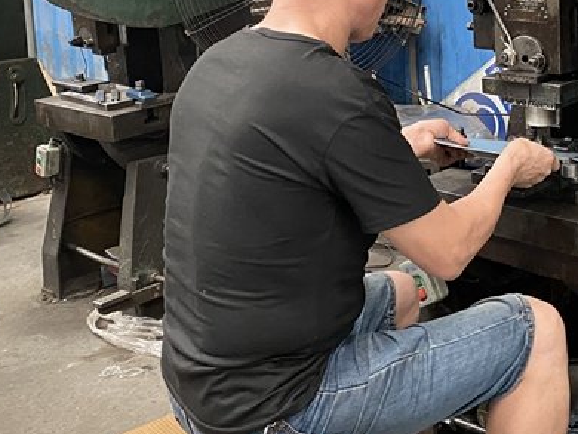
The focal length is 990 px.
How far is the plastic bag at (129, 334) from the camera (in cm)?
299.2
